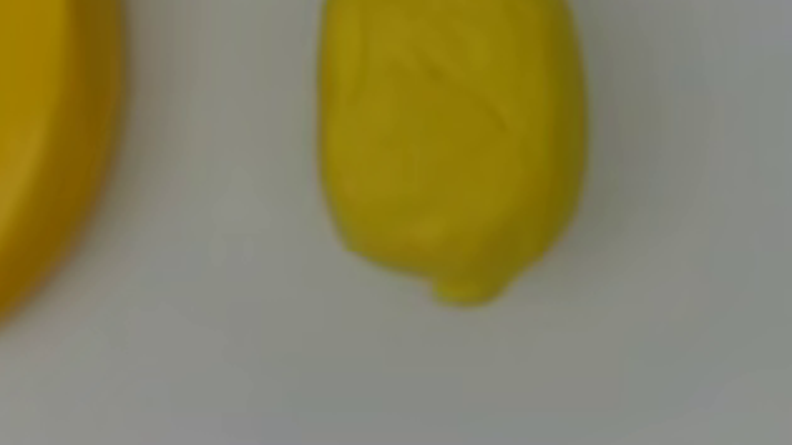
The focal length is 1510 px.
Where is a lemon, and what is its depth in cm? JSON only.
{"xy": [453, 104], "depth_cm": 30.7}
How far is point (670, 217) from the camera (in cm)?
35.2
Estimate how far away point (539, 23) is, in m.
0.31
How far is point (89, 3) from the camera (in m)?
0.35
